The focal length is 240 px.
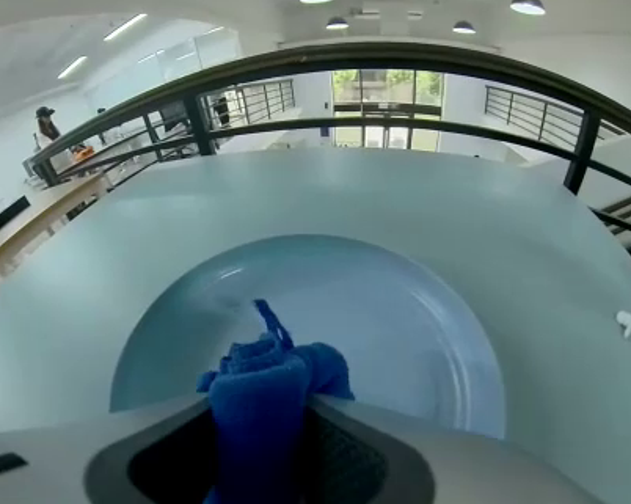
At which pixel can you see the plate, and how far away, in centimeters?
(424, 339), 16.6 centimeters

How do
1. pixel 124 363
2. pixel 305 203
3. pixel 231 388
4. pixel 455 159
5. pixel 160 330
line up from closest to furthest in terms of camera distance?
pixel 231 388, pixel 124 363, pixel 160 330, pixel 305 203, pixel 455 159

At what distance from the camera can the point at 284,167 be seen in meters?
0.502

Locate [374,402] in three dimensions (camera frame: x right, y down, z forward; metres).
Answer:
(0.042, 0.096, 0.138)

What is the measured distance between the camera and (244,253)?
216 mm

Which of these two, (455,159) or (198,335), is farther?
(455,159)

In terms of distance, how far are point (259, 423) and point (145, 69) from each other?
6.560 m

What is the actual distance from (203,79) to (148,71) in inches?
219.07

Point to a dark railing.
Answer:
[418,58]

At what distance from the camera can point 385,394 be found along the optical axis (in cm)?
14.2

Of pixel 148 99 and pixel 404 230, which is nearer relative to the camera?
pixel 404 230

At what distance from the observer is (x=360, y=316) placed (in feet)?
0.625

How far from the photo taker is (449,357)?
0.489ft

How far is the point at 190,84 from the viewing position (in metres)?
0.682

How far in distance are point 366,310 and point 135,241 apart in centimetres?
34.6

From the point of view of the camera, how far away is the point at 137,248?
284mm

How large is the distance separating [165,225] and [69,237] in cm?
27.2

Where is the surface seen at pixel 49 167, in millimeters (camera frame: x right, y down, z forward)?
(-1843, -693, 995)

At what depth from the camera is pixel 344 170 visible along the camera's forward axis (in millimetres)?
466

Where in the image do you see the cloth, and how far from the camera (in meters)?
(264, 410), 0.071 meters
